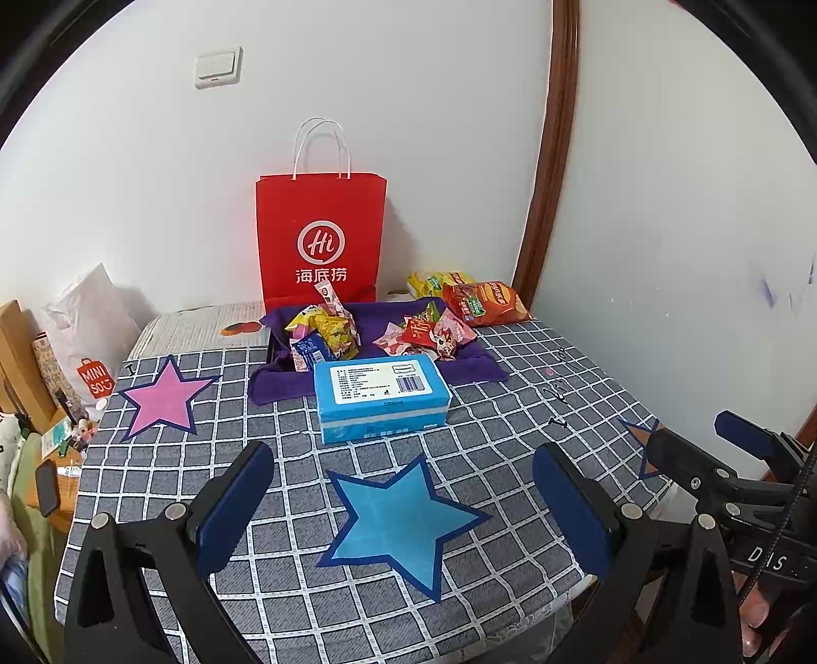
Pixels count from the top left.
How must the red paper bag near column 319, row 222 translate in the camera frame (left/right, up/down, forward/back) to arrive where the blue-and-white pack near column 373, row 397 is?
right: 11.0 cm, down: 27.5 cm and back: 14.0 cm
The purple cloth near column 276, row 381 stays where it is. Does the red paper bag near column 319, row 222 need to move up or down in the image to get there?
down
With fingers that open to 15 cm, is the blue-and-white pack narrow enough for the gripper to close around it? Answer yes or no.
yes
